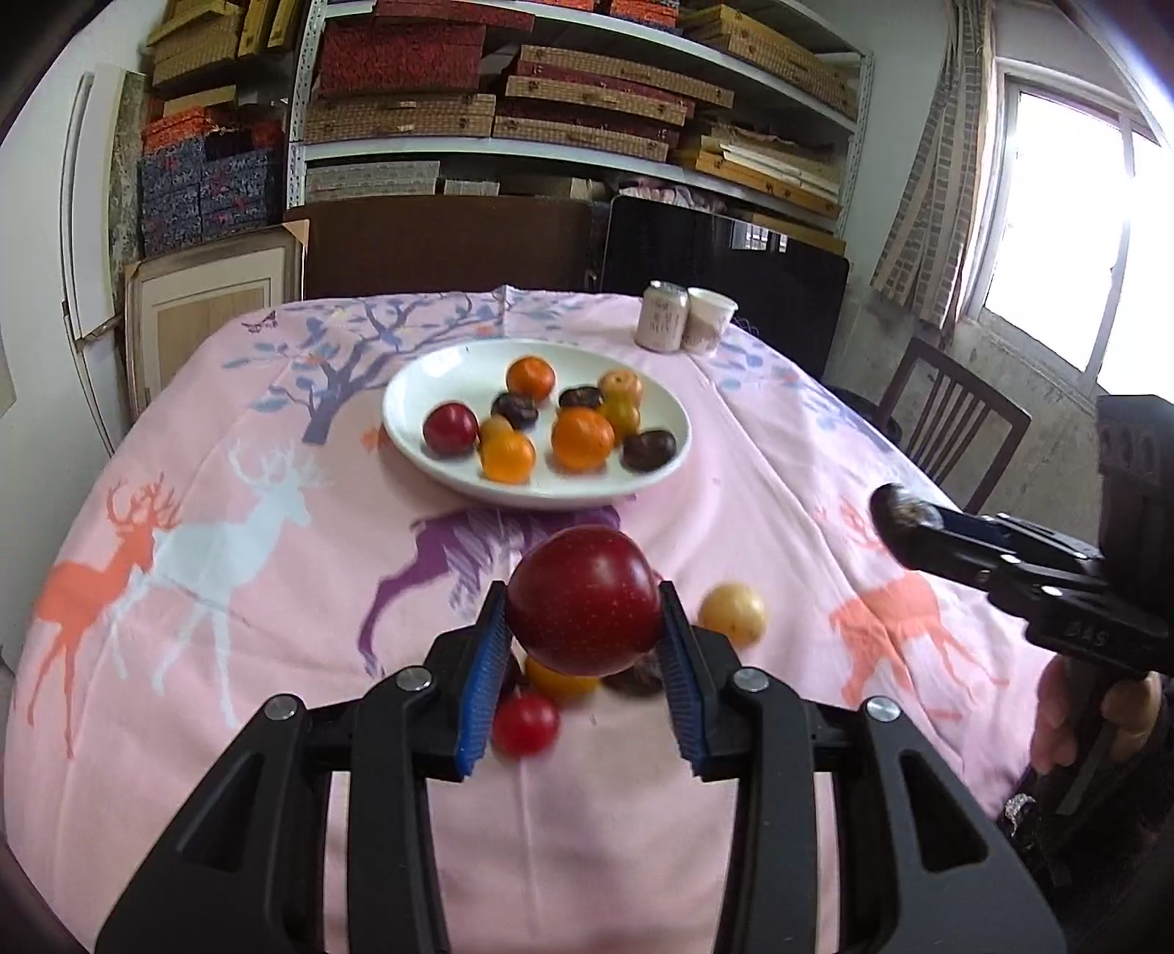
### At a constant speed, which of the dark fruit at column 450, row 425 or the round red tomato-like fruit at column 580, row 597 would the camera reach later if heading straight for it?
(A) the dark fruit
(B) the round red tomato-like fruit
(A) the dark fruit

### When a scanner sweeps this picture from top to bottom, does it reach the dark fruit at column 450, row 425 earlier than the round red tomato-like fruit at column 580, row 597?
(A) yes
(B) no
(A) yes

### A gripper starting at the camera moves straight at a fixed speed. Which of the dark fruit at column 450, row 425 or the round red tomato-like fruit at column 580, row 597 takes more time to reach?
(A) the round red tomato-like fruit
(B) the dark fruit
(B) the dark fruit

